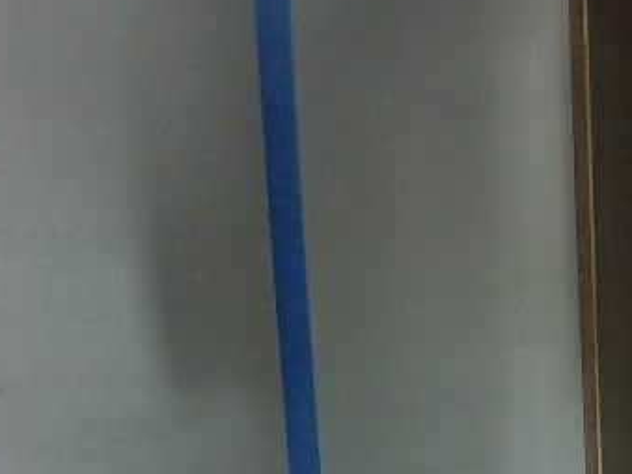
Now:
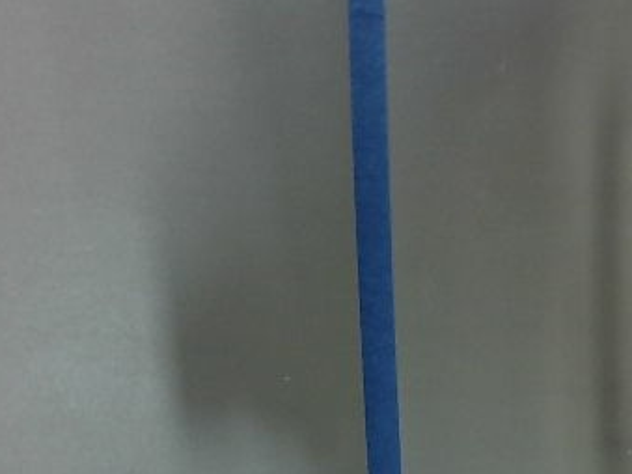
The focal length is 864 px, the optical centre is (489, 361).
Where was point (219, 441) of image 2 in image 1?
[135, 335]
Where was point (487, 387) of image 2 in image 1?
[394, 286]
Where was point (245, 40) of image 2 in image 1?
out of view
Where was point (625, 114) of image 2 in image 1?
[522, 26]
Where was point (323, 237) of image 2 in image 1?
[231, 140]
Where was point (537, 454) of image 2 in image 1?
[444, 351]
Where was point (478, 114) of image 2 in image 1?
[379, 23]
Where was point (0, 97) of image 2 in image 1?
out of view
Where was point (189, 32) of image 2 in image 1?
out of view
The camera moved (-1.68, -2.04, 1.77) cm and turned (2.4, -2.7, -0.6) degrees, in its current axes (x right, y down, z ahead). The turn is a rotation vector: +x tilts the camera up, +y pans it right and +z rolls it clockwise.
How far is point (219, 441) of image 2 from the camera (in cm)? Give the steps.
In image 1: (135, 335)
Lens distortion: small
Corrected for the turn = (135, 335) rotated by (-2.4, 2.7, 0.6) degrees = (182, 368)
Disparity in y = 368 − 441 = -73 px
Pixels from centre = 368 − 361 = 7 px
Depth = (focal length × move down − pixels from centre × move ahead) / disparity = (864 × (-2.04) − 7 × 1.77) / (-73) = (-1762.56 − 12.39) / (-73) = -1774.95 / (-73) = 24.3 cm
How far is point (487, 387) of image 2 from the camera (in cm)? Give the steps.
In image 1: (394, 286)
Lens distortion: small
Corrected for the turn = (394, 286) rotated by (-2.4, 2.7, 0.6) degrees = (436, 322)
Disparity in y = 322 − 387 = -65 px
Pixels from centre = 322 − 361 = -39 px
Depth = (focal length × move down − pixels from centre × move ahead) / disparity = (864 × (-2.04) − (-39) × 1.77) / (-65) = (-1762.56 − (-69.03)) / (-65) = -1693.53 / (-65) = 26.1 cm
